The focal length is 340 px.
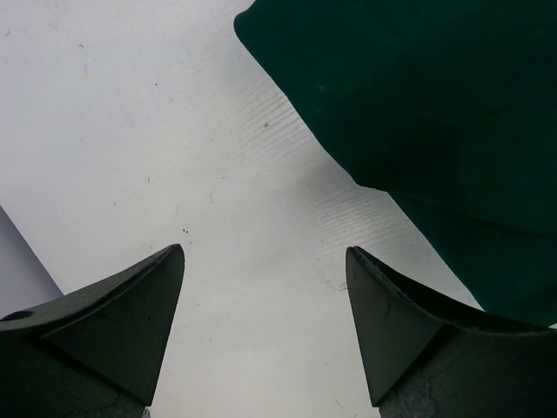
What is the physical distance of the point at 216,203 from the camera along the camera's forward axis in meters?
0.267

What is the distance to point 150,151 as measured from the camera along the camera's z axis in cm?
27.0

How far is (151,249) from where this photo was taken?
30.3cm

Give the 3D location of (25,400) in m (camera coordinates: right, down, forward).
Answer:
(-0.045, 0.034, 0.061)

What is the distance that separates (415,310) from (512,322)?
0.062ft

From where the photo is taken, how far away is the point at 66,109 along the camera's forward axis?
0.924 ft

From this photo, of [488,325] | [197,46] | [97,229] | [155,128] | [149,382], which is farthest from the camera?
[97,229]

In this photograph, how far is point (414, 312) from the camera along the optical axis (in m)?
0.078

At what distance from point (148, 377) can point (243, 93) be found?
18.2cm

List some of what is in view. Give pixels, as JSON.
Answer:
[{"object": "cloth", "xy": [435, 105]}]

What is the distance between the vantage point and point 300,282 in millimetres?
267

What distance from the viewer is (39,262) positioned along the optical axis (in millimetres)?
360

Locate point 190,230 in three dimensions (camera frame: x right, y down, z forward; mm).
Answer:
(-72, 14, 283)

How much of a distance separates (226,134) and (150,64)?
7.6cm

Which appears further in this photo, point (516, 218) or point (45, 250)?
point (45, 250)

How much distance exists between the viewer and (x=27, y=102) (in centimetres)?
29.2

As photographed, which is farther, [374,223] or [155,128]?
[155,128]

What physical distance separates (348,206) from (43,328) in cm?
19.8
